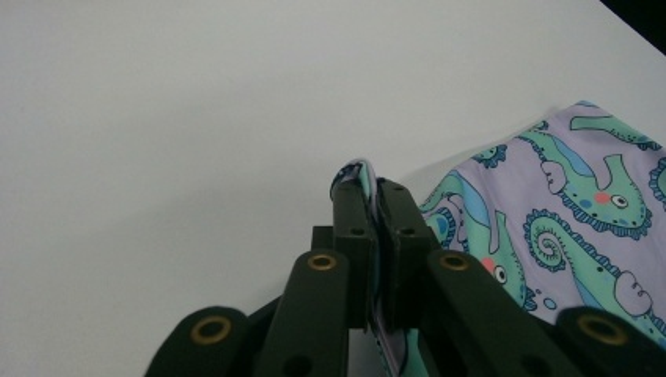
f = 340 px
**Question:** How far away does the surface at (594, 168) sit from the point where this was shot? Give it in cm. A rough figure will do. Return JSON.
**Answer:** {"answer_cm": 24}

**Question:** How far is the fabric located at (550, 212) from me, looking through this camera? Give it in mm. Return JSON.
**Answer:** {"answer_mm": 209}

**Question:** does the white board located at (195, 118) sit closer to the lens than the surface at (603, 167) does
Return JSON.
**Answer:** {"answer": true}

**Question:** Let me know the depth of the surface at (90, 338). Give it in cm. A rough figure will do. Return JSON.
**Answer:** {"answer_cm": 13}

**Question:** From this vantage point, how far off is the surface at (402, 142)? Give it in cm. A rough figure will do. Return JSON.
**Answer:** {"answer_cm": 22}

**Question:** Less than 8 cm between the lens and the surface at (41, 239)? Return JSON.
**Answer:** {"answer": false}

